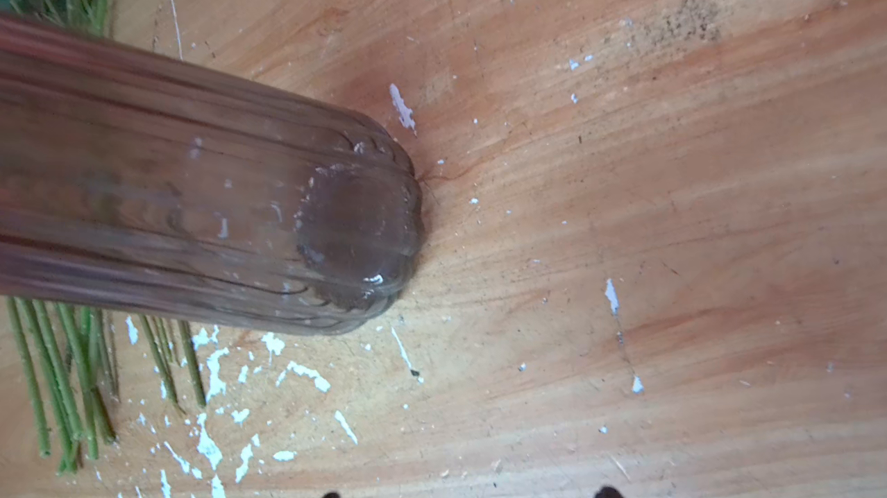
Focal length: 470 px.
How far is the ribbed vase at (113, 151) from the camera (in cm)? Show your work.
True size ≈ 7.1 cm
Edges: (93, 306), (128, 46)
Size in the image = sqrt((128 - 93)^2 + (306 - 46)^2) = 262 px
Depth = focal length * true size / size in the image = 470 * 7.1 / 262 = 12.7 cm
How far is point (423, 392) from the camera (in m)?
0.223
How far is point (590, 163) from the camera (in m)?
0.198
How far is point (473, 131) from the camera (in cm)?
22.5
